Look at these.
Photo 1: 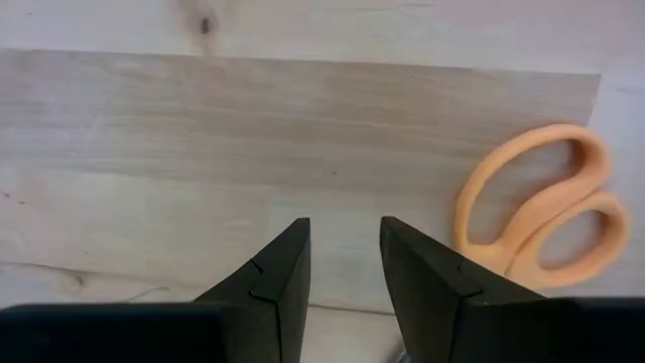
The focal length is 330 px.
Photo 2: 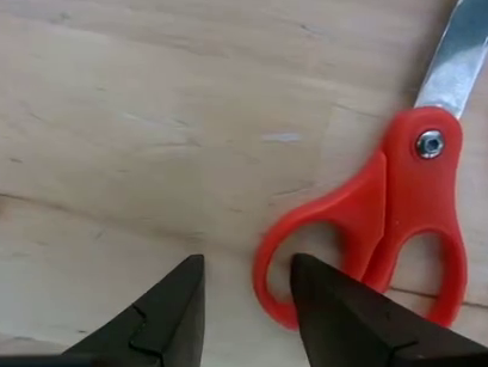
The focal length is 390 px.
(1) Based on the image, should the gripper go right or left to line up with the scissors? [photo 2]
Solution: right
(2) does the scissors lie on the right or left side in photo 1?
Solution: right
